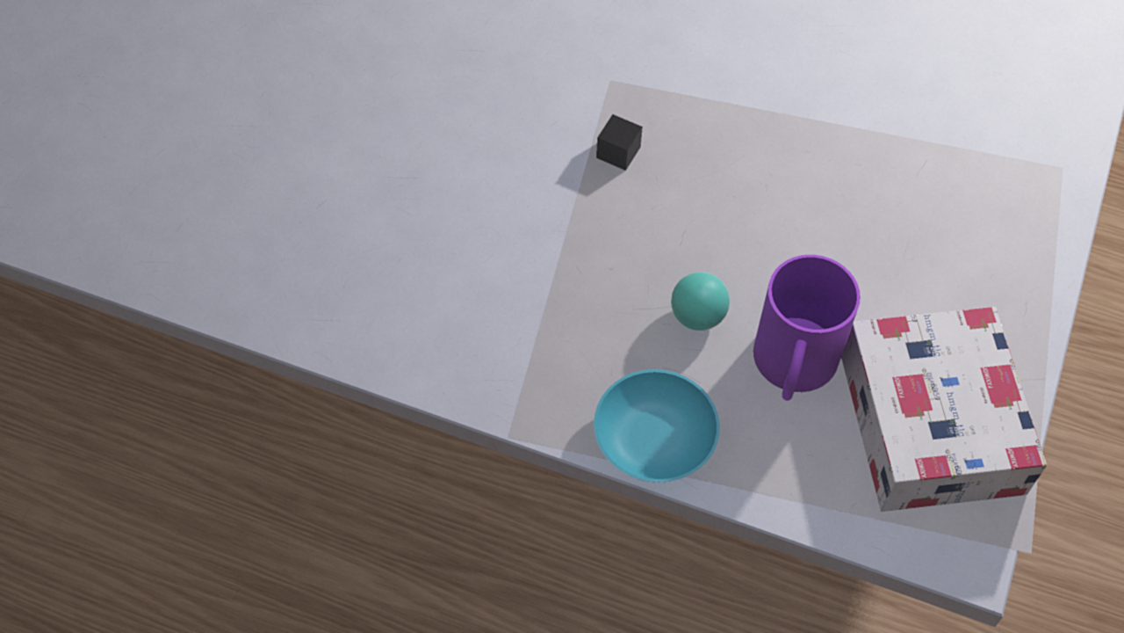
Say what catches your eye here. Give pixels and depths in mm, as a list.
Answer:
- box (940, 409): 1361 mm
- ball (700, 301): 1431 mm

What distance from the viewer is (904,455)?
1.337 meters

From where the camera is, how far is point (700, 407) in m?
1.415

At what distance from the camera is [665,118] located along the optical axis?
1.611 metres

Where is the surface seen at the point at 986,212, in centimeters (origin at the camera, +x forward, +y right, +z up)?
(155.3, 43.7, 10.7)

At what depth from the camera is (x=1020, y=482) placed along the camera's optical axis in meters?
1.360

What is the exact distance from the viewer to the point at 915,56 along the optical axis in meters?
1.660

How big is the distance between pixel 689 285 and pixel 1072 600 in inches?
39.48

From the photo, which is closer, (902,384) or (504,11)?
(902,384)

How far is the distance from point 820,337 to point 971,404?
0.498 feet

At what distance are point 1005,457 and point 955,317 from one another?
0.480 ft

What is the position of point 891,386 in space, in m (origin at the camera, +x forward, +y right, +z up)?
(1.373, 0.300, -0.064)

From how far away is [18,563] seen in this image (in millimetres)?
2129

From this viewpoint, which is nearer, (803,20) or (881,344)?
(881,344)

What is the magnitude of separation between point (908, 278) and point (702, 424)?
10.83 inches

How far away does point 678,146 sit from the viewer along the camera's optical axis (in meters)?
1.592

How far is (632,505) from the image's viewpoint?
218.7 centimetres
